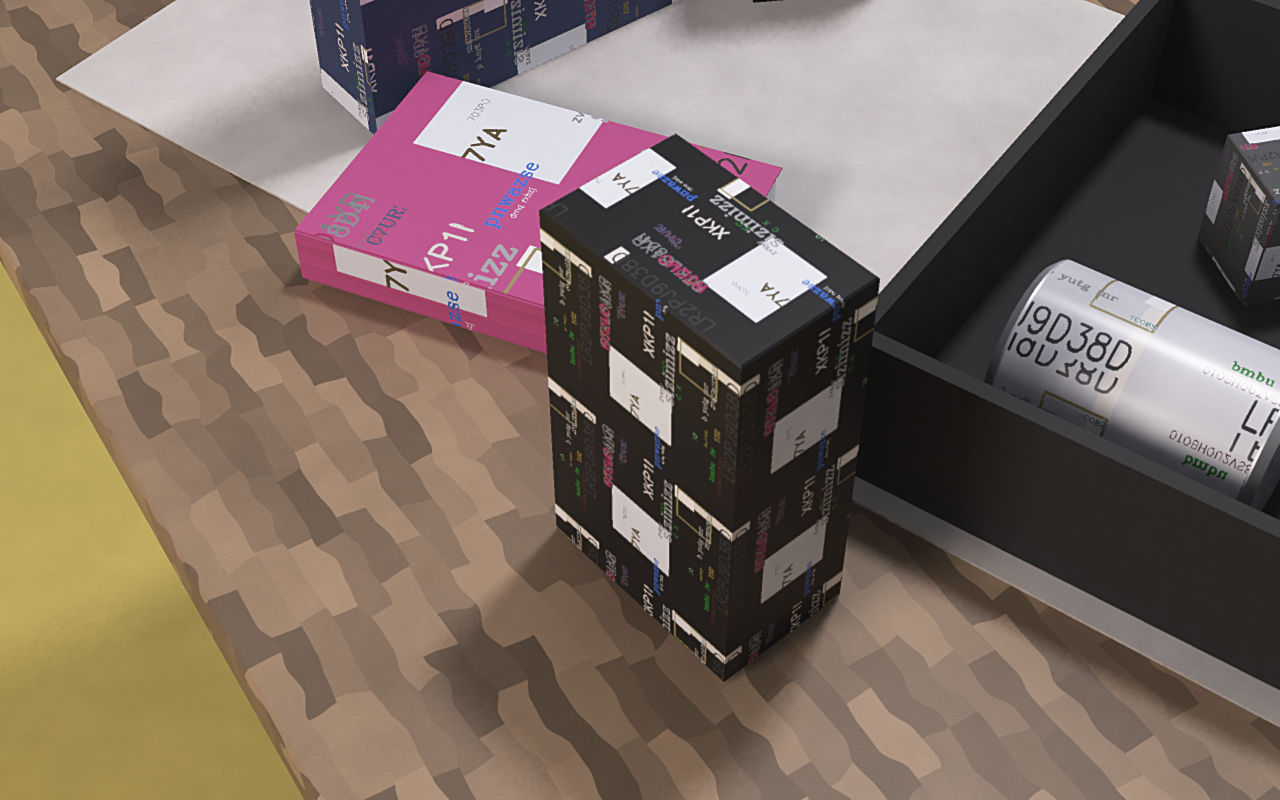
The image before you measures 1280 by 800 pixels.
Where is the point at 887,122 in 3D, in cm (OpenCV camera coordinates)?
(12.1, -13.6, 90.2)

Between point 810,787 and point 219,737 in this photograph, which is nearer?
point 810,787

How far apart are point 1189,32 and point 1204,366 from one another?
255 mm

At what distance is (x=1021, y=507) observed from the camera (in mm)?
698

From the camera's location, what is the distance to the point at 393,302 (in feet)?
2.666

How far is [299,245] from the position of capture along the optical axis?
0.812 m

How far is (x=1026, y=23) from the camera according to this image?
957 mm

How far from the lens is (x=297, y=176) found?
34.43 inches

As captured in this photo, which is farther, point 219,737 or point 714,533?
point 219,737

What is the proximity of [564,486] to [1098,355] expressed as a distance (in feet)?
0.681

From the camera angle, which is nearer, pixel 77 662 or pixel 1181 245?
pixel 1181 245

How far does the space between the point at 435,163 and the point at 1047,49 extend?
32.7 centimetres

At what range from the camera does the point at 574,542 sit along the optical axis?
0.722 meters

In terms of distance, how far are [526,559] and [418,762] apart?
98mm

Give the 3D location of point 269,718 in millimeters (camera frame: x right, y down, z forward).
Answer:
(-135, 116, 672)

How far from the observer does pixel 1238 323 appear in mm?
802

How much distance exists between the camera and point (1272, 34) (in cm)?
84.8

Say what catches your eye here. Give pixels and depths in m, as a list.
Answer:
- box [704,397]: 0.584 m
